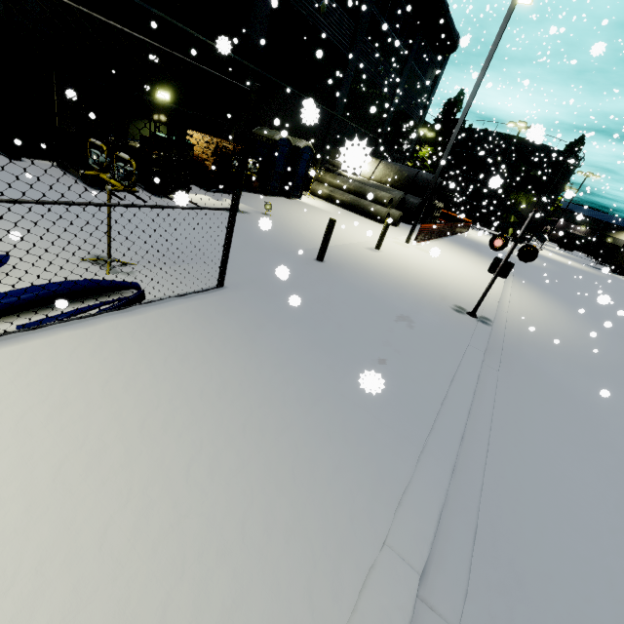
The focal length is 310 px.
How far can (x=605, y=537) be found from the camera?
3.58m

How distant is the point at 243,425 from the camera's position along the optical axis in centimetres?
313

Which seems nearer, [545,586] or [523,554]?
[545,586]

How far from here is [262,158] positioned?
1546 centimetres

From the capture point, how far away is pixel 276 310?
5414 mm

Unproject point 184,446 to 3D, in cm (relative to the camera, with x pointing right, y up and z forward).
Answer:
(-112, -118, 275)

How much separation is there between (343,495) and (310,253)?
711 centimetres

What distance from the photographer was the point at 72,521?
2061 mm

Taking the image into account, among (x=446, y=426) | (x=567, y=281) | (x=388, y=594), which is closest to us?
(x=388, y=594)

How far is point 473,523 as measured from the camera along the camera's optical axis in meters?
3.16

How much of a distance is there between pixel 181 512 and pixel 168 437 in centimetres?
69

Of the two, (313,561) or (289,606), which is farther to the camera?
(313,561)

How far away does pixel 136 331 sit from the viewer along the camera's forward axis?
12.7 feet

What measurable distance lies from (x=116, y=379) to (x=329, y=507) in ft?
7.87

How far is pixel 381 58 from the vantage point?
21.6 metres

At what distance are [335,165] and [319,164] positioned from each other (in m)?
2.77

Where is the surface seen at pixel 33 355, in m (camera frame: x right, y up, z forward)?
(-2.78, -0.43, 3.12)

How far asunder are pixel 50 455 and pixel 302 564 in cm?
205

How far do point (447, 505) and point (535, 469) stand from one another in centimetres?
194

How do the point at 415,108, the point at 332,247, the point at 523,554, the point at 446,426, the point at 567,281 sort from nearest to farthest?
the point at 523,554 < the point at 446,426 < the point at 332,247 < the point at 567,281 < the point at 415,108

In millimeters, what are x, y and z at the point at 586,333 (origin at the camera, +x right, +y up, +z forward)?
(10013, -800, 11383)

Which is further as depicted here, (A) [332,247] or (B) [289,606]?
(A) [332,247]

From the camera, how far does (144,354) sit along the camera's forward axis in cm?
358
